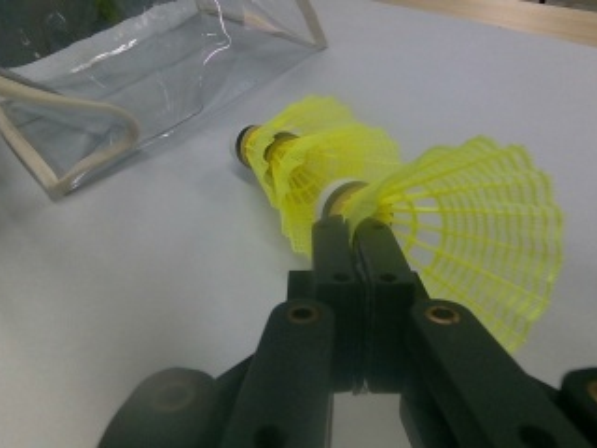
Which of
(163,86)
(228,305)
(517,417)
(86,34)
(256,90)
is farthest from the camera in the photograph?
(86,34)

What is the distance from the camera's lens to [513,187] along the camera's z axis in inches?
5.98

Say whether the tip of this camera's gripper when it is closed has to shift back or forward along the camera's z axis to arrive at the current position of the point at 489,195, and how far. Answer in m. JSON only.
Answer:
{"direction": "forward", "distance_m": 0.044}

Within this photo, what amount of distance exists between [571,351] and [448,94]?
0.609 ft

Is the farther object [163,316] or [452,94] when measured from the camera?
[452,94]

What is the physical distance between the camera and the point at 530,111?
0.804 ft

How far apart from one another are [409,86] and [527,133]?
9.0 centimetres

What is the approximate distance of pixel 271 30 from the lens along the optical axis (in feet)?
1.29

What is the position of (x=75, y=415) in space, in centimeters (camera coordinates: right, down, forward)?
(-9.2, 8.0, 17.0)

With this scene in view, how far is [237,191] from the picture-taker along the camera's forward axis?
0.25m

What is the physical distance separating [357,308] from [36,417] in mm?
167

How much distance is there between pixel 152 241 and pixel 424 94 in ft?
0.67

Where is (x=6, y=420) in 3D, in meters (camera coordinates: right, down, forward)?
(-0.124, 0.084, 0.176)

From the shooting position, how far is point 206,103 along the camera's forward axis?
324 mm

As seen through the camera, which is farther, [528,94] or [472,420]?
[528,94]

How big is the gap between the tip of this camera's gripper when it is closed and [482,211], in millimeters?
75

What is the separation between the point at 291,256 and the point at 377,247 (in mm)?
115

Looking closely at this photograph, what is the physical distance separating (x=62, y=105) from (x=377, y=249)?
214 millimetres

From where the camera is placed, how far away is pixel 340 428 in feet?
0.48

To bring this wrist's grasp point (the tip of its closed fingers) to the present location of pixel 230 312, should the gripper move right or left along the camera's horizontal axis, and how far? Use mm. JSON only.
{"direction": "left", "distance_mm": 44}

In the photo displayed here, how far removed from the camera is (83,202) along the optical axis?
267 mm

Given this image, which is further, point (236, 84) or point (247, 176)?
point (236, 84)

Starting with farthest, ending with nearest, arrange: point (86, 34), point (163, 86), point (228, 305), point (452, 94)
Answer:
point (86, 34) → point (163, 86) → point (452, 94) → point (228, 305)

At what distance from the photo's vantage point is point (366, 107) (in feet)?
0.92

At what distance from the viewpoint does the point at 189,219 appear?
9.34 inches

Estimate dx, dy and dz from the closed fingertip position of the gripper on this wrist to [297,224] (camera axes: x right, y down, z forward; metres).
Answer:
(-0.013, -0.006, 0.072)

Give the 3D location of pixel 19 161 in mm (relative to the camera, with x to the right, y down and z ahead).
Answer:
(-215, -48, 318)
